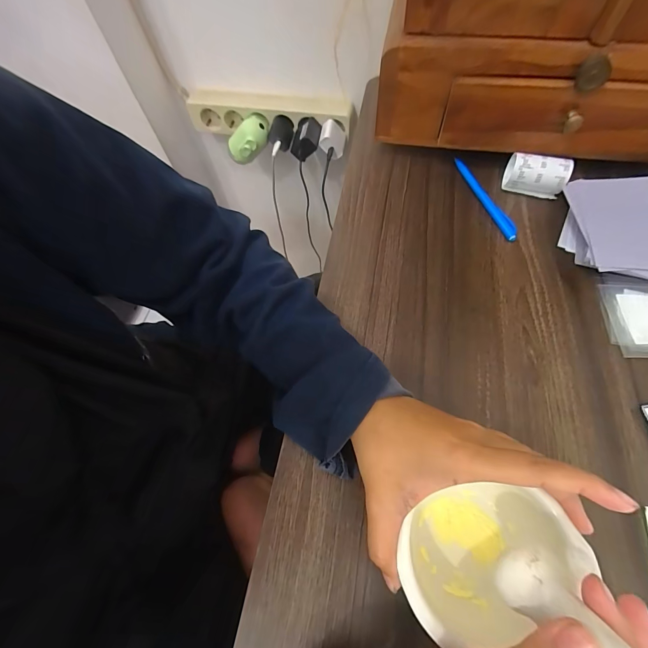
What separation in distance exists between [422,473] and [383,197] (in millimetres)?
311

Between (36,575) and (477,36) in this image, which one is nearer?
(36,575)

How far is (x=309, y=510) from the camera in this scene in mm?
239

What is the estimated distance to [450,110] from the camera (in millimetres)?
334

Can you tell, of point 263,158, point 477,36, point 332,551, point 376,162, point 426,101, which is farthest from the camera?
point 263,158

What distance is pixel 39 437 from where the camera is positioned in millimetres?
188

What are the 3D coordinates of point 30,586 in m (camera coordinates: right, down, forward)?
(-0.156, 0.140, 0.172)

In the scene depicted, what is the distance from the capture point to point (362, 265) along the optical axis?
0.34 metres

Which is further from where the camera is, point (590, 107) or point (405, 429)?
point (590, 107)

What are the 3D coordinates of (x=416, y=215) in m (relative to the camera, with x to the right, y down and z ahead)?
(0.107, -0.125, 0.372)

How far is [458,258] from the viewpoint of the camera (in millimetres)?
338

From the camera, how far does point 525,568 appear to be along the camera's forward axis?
0.15 meters

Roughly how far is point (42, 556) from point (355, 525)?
0.620 feet

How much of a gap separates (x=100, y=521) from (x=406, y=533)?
0.660ft

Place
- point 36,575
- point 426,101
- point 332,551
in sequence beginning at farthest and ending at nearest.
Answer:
point 426,101 > point 332,551 > point 36,575

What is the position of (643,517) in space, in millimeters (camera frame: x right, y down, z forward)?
(220, 133, 223)

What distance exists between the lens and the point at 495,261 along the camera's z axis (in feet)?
1.09

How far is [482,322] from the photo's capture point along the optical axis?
0.993 ft

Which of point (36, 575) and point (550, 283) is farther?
point (550, 283)

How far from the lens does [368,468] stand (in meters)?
0.19

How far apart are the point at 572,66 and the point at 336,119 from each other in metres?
0.34

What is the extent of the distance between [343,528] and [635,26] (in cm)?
47.1

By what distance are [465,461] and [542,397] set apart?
14.4cm
